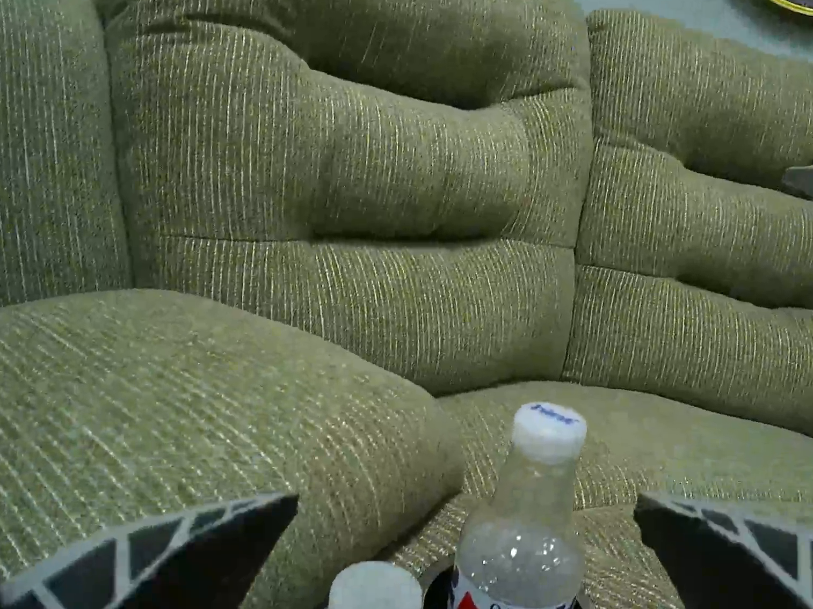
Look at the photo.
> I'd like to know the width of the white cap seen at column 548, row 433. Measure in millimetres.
33 millimetres
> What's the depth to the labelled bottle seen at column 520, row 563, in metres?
0.247 metres
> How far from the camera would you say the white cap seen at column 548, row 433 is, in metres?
0.237 metres
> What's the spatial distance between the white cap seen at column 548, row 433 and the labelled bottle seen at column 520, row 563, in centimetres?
6.6 centimetres
